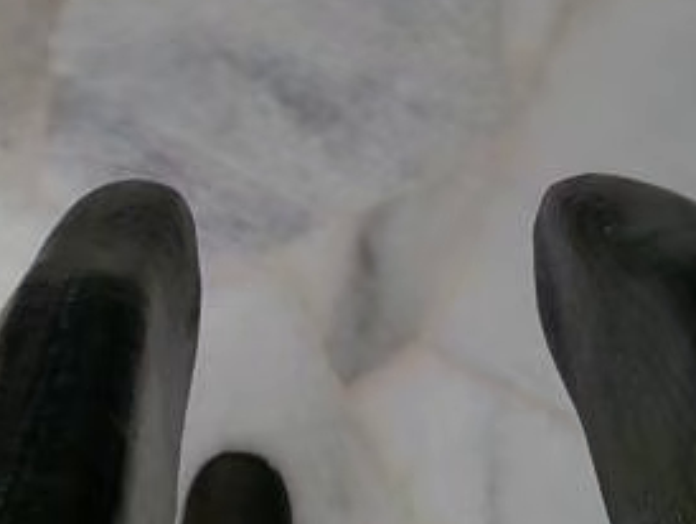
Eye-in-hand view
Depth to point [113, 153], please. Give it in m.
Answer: approximately 0.708 m
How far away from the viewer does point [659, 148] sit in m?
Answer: approximately 0.720 m
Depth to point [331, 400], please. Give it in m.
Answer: approximately 0.694 m
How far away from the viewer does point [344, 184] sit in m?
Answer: approximately 0.709 m
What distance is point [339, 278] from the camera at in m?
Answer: approximately 0.703 m
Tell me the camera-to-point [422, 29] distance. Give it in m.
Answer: approximately 0.723 m
